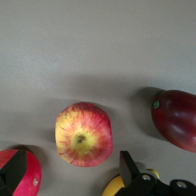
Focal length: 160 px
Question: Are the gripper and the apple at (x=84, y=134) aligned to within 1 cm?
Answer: No.

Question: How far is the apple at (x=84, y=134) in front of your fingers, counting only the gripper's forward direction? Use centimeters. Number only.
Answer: 0.5

